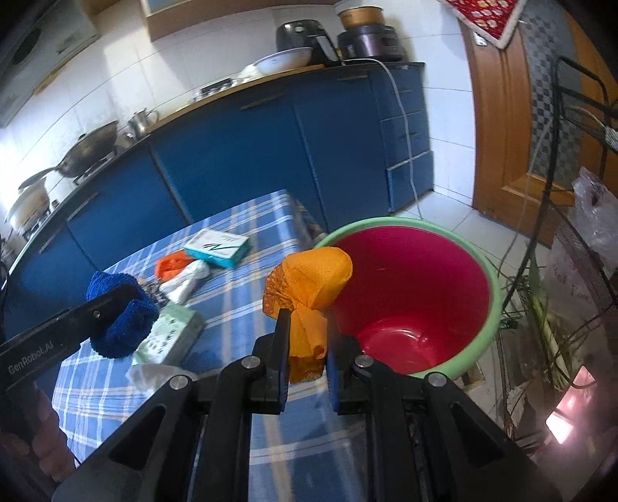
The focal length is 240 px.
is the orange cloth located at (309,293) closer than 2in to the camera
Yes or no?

no

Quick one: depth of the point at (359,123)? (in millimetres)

830

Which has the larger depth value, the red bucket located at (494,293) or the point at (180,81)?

point at (180,81)

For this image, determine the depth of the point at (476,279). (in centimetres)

23.9

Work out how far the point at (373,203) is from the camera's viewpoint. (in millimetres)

1080

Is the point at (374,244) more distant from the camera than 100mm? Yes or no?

yes

